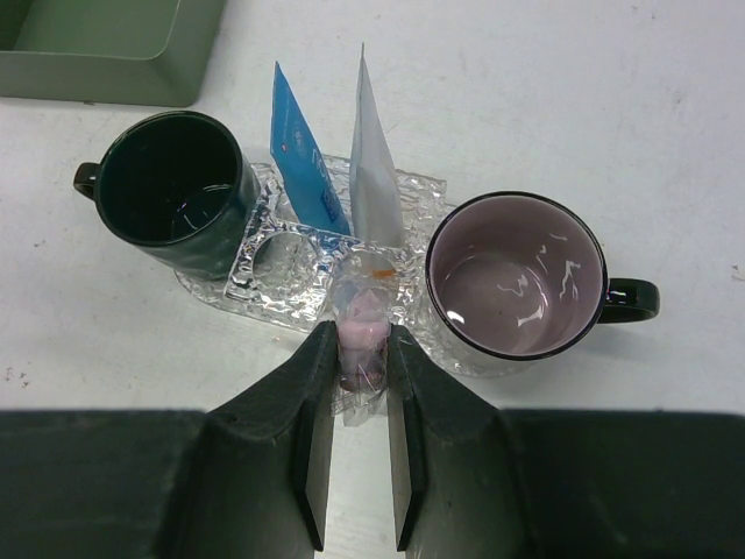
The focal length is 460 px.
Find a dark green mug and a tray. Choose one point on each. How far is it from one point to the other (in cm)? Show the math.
Dark green mug: at (175, 186), depth ≈ 32.4 cm
Tray: at (143, 66), depth ≈ 33.3 cm
Offset across the image ≈ 9.4 cm
Depth offset = 33.3 - 32.4 = 0.9 cm
Total distance = sqrt(offset across the image^2 + depth offset^2) = sqrt(9.4^2 + 0.9^2) = 9.4 cm
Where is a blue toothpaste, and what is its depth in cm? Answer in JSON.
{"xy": [293, 148], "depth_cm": 20.0}
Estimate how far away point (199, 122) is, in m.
0.274
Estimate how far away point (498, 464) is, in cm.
4.4
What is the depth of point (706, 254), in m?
0.310
